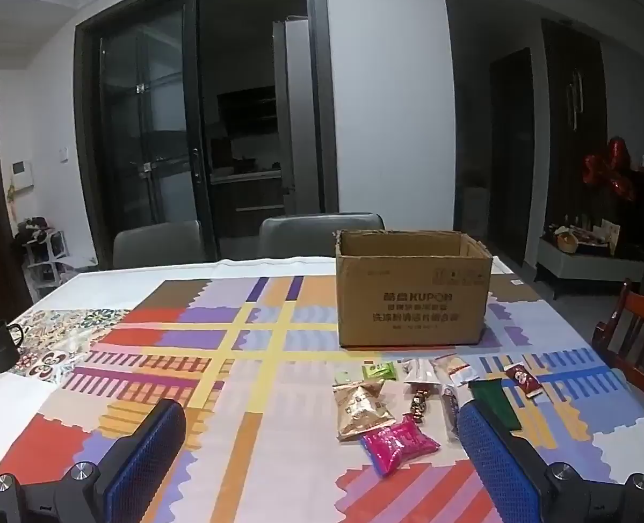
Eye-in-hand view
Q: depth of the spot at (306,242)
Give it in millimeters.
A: 962 mm.
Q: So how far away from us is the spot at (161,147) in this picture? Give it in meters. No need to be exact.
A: I'd estimate 1.70 m.
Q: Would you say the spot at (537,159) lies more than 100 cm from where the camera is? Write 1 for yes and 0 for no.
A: 1
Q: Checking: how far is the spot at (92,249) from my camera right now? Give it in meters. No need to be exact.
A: I'd estimate 1.81 m.
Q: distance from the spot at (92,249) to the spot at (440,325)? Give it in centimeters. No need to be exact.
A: It's about 217 cm.
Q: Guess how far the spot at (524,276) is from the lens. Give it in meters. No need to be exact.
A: 2.50 m.
